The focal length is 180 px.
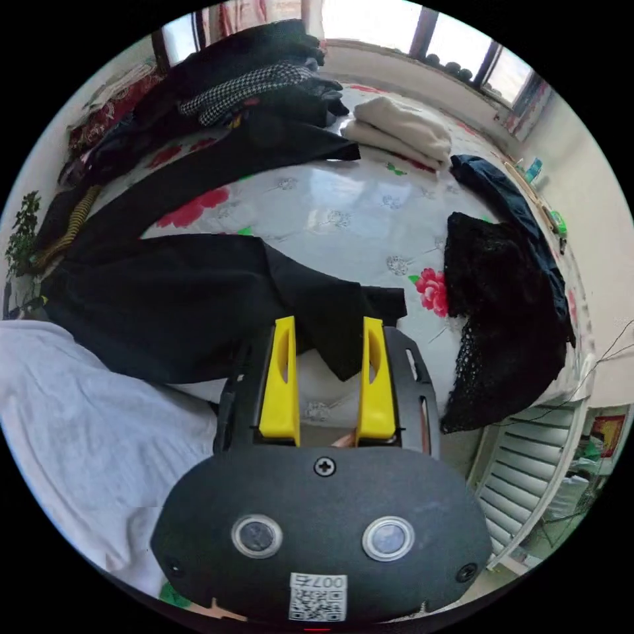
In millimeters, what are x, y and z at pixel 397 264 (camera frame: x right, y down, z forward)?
(152, -109, 314)

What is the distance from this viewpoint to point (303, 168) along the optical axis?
368mm

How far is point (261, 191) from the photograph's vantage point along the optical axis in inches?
13.54

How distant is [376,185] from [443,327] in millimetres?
365

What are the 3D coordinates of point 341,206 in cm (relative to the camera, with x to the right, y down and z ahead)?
(5.3, -24.5, 34.1)

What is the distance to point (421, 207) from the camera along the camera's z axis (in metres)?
0.36

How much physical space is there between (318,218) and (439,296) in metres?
0.28

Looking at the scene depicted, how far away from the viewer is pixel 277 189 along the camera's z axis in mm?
346

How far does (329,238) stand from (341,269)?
68 millimetres

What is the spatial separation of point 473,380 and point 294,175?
0.58 m

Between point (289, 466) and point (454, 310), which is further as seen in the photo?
point (454, 310)

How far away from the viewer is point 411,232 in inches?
13.40

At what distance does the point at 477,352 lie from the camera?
10.64 inches

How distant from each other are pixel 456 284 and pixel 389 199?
248mm

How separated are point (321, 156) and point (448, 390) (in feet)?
1.97

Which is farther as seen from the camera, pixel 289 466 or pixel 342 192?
pixel 342 192

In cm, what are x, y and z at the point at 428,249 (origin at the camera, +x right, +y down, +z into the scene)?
(23.7, -15.5, 33.2)

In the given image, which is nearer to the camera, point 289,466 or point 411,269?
point 289,466

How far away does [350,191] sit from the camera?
1.166 feet

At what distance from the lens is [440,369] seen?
0.903 feet

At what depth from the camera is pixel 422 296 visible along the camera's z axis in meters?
0.30
